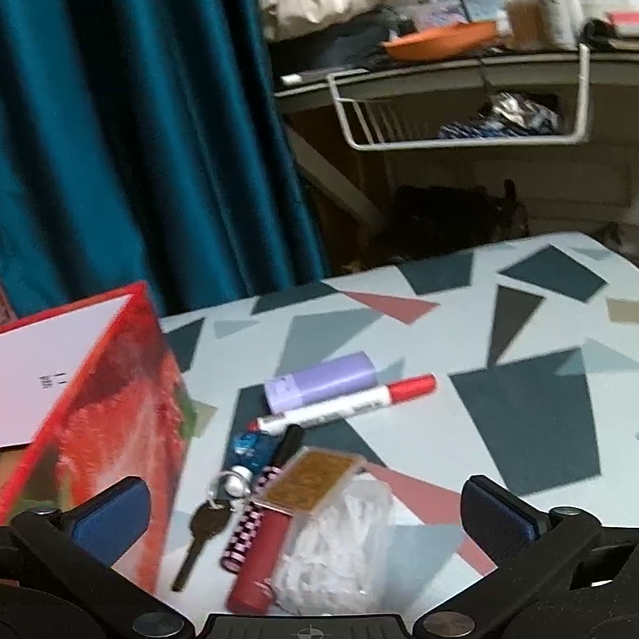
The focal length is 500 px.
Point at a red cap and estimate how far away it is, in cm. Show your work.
Location: (418, 386)
Endpoints: (389, 394), (436, 381)
Size in pixels = √((436 − 389)² + (394 − 381)²) = 49 px
Real size ≈ 3.9 cm
Depth = focal length × real size / size in pixels = 500 × 3.9 / 49 = 39.8 cm
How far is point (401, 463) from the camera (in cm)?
33.4
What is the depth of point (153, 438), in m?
0.336
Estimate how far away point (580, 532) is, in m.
0.075
